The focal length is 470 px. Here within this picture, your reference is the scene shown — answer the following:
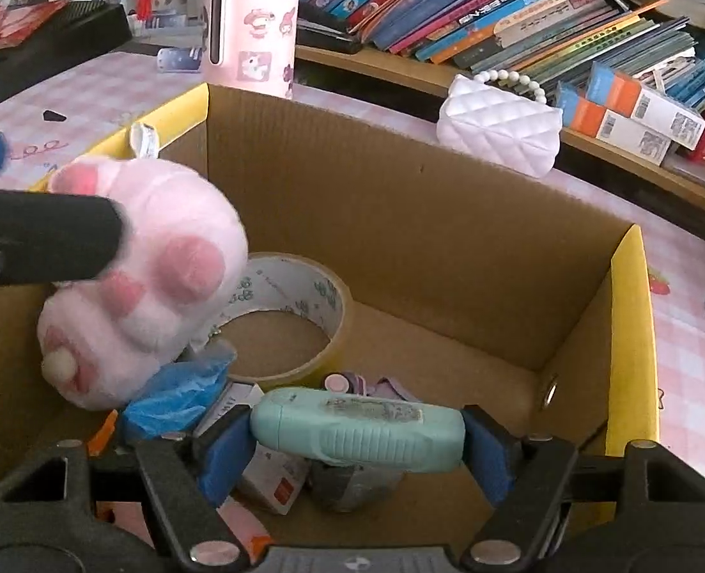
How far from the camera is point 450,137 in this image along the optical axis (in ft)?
1.503

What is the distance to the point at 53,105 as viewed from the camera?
1.563 ft

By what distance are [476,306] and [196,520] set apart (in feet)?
0.730

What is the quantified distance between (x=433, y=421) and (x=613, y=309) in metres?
0.106

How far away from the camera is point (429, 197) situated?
0.233 metres

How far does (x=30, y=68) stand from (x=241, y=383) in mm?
636

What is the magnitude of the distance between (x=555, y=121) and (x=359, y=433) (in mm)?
433

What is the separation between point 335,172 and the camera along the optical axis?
0.245m

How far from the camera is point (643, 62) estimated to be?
1.469ft

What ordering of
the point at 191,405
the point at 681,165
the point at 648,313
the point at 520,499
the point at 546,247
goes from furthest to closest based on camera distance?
the point at 681,165, the point at 546,247, the point at 191,405, the point at 648,313, the point at 520,499

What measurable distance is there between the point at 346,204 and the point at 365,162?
0.028 metres

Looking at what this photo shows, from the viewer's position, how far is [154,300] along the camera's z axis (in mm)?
156

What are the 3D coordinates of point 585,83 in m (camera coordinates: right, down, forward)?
(0.280, -0.247, 0.491)

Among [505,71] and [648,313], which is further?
[505,71]

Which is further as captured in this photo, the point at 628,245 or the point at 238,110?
the point at 238,110

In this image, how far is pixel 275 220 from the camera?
11.14 inches

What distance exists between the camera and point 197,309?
161 millimetres

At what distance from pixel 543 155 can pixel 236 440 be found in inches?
16.49

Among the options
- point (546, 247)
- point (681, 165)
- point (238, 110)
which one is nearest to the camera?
point (546, 247)

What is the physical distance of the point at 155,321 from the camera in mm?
158

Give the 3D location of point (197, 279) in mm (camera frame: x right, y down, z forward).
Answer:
(-51, -2, 151)

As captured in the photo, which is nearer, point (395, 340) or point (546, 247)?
point (546, 247)

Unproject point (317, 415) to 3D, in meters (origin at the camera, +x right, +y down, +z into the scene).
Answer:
(-0.010, 0.036, 0.130)
